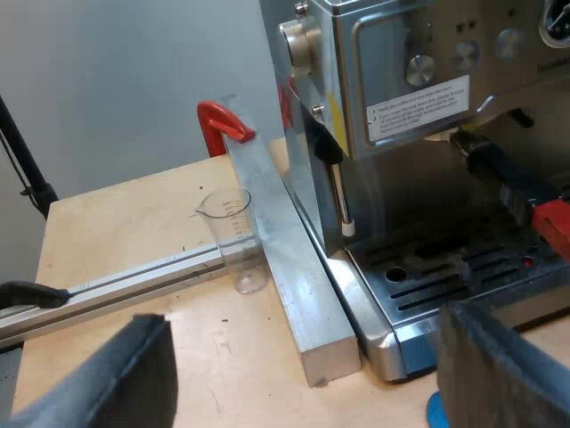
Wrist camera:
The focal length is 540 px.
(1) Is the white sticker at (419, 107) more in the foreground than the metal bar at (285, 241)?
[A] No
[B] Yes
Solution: B
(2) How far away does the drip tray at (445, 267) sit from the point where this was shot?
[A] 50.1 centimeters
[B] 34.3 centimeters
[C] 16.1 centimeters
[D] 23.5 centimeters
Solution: A
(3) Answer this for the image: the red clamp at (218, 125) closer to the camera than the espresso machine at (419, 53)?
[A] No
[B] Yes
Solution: A
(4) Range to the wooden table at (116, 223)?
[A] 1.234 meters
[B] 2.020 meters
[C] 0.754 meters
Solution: C
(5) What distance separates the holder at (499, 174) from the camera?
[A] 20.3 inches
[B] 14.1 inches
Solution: B
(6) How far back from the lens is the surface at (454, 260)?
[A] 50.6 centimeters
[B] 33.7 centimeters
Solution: A
